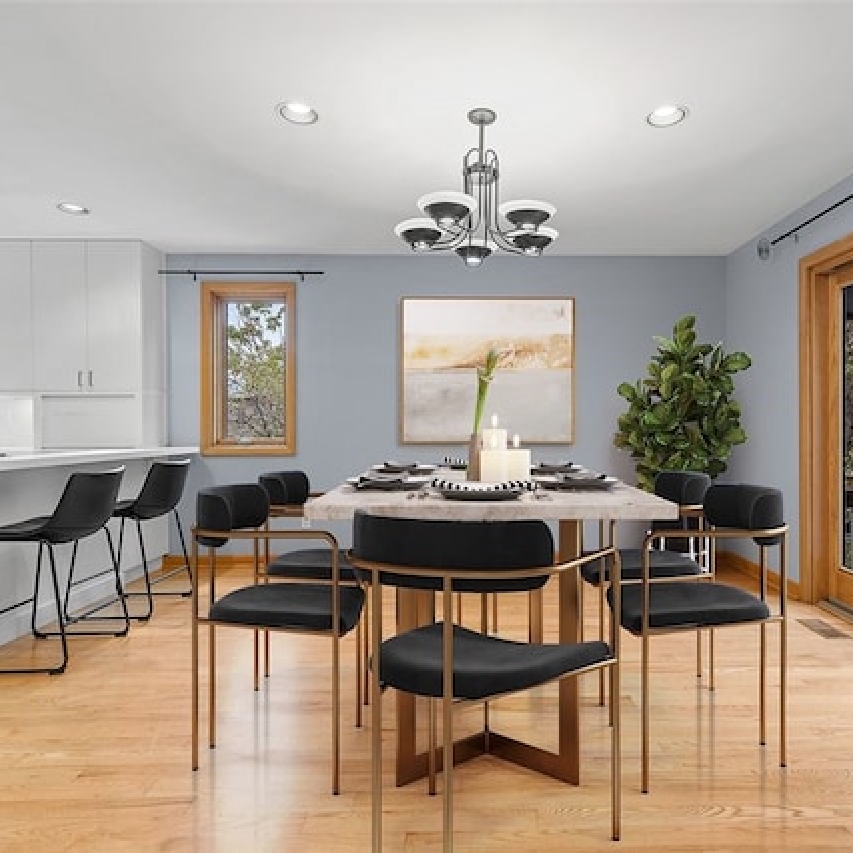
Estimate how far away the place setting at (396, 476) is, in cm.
252.3
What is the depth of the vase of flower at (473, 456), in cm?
247.5
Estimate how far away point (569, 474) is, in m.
2.394
